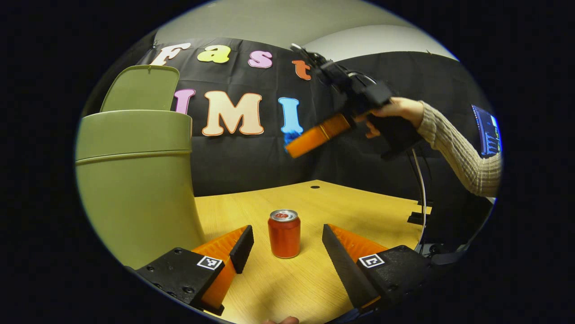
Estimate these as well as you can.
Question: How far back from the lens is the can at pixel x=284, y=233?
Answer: ~206 mm

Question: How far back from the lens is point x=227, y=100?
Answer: ~650 mm

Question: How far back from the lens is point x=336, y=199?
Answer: ~566 mm

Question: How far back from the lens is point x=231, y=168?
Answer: ~694 mm

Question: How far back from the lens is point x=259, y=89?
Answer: ~746 mm

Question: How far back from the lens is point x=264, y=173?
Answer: ~789 mm

